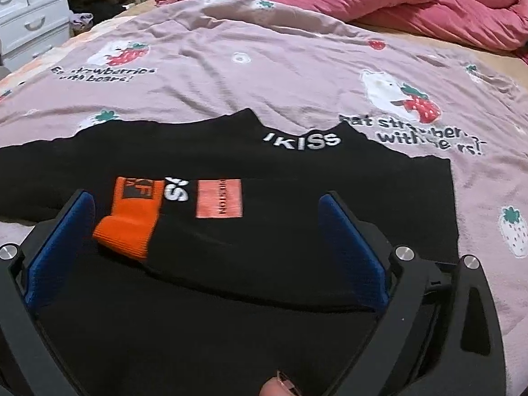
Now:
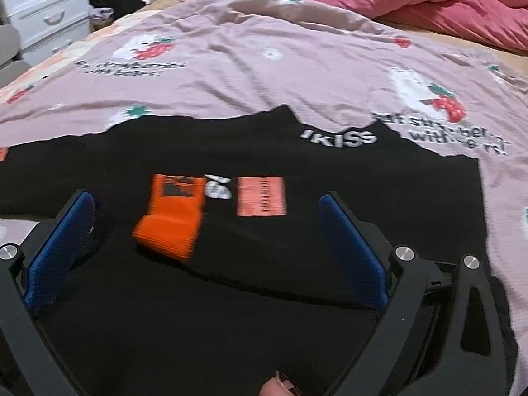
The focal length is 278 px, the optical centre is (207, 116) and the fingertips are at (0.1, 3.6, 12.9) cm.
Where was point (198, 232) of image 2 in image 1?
[154, 233]
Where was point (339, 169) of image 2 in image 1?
[306, 170]
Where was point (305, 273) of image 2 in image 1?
[260, 275]
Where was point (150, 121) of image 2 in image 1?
[117, 126]
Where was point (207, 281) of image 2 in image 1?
[163, 281]
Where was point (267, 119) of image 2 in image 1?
[230, 122]
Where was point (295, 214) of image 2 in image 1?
[261, 216]
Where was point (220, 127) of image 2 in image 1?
[183, 131]
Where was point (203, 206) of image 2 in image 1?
[161, 208]
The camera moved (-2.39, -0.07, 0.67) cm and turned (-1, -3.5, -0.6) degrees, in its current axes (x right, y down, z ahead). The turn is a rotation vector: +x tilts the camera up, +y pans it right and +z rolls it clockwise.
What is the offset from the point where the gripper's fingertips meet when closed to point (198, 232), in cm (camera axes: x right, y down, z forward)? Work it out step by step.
Match in image 1: (154, 233)
Lens distortion: too large to triangulate
Estimated depth ≈ 20.8 cm
Right of the camera ≈ -0.7 cm
Down from the camera ≈ 9.3 cm
From the fingertips = (right, down, depth) − fingertips = (-0.7, 9.3, 20.8) − (0.1, 3.6, 12.9) = (-0.8, 5.7, 7.9) cm
If I closed now, would that point be between the fingertips? no
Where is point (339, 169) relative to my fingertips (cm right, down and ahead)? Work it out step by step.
Match in image 1: (306, 170)
Lens distortion: too large to triangulate
Estimated depth ≈ 26.0 cm
Right of the camera ≈ 13.6 cm
Down from the camera ≈ 5.5 cm
From the fingertips = (right, down, depth) − fingertips = (13.6, 5.5, 26.0) − (0.1, 3.6, 12.9) = (13.5, 1.9, 13.1) cm
If I closed now, would that point be between the fingertips? no
